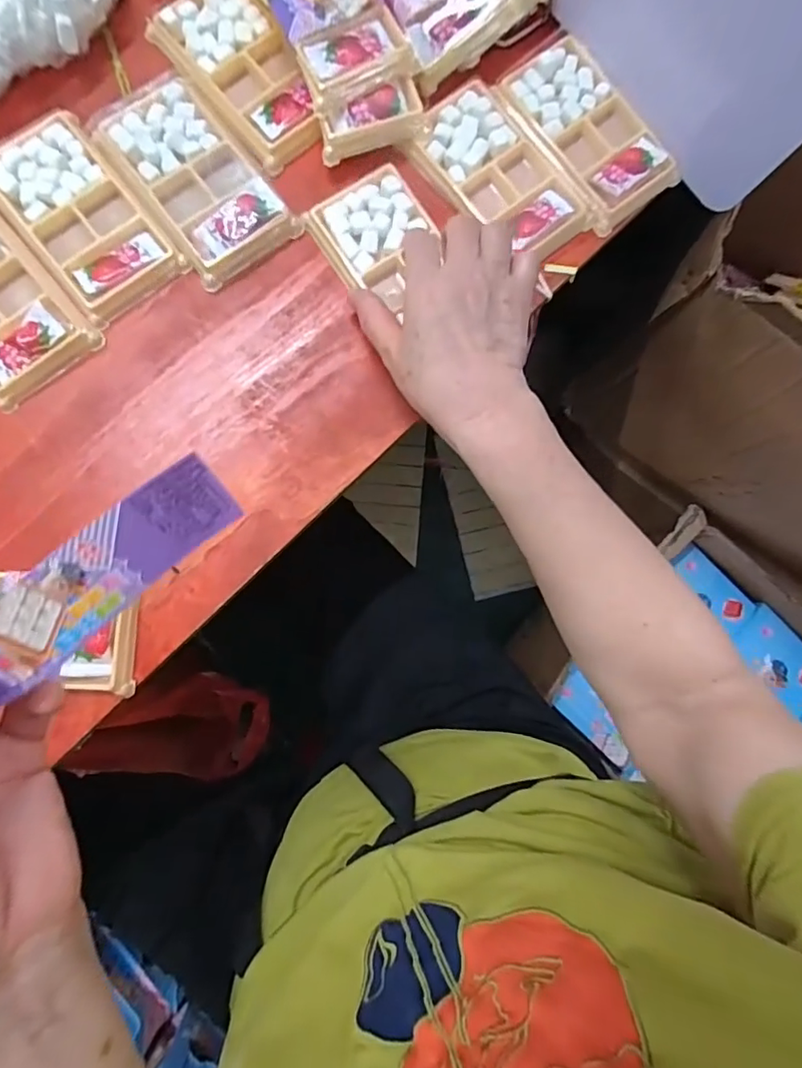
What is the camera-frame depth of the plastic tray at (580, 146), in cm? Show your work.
Edges: (533, 56), (642, 208)
Real span parallel to the image plane ≈ 13.5 cm
Span in pixels = √((642 - 533)² + (208 - 56)²) = 187 px
Focal length ≈ 540 px
Distance from the camera = focal length × real span / span in pixels = 540 × 13.5 / 187 = 39.0 cm
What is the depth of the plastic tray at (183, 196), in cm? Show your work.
Edges: (133, 94), (260, 260)
Real span parallel to the image plane ≈ 14.2 cm
Span in pixels = √((260 - 133)² + (260 - 94)²) = 209 px
Distance from the camera = focal length × real span / span in pixels = 540 × 14.2 / 209 = 36.7 cm
